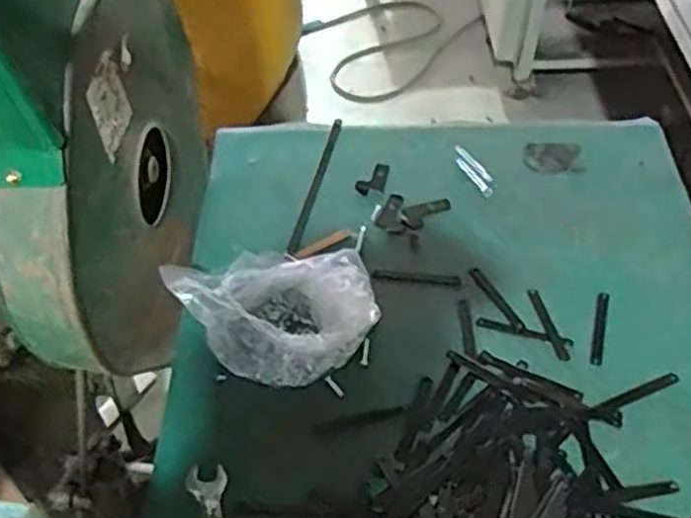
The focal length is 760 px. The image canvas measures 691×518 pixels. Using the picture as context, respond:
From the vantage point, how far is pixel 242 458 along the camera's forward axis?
73.9 cm

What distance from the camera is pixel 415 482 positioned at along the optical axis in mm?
712

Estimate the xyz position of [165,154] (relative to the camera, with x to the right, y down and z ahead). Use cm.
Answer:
(-19.8, -11.3, 82.3)

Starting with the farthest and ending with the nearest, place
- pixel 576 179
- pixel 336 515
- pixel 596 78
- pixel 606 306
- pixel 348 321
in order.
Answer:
pixel 596 78 → pixel 576 179 → pixel 606 306 → pixel 348 321 → pixel 336 515

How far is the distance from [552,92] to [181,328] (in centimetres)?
208.9

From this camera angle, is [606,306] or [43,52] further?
[606,306]

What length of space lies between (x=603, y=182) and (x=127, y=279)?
0.612 metres

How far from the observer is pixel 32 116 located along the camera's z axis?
1.822ft

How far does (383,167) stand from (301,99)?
66.48 inches

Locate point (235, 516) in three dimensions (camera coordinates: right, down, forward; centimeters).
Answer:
(-10.4, 24.4, 69.1)

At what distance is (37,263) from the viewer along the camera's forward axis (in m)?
0.608

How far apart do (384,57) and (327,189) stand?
6.215 feet

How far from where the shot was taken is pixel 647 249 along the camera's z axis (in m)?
0.903

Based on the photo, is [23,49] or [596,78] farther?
[596,78]

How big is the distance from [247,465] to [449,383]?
0.754 ft

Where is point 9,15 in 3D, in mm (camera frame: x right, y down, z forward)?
(-246, -177, 547)

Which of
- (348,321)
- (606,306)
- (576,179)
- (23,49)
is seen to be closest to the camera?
(23,49)

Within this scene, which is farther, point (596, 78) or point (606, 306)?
point (596, 78)

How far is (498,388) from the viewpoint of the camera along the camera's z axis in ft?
2.614

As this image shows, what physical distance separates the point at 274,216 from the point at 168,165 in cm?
19.0

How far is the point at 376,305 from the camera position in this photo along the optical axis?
844 millimetres

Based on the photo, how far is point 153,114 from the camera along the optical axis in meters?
0.787

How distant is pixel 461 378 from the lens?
80.8cm
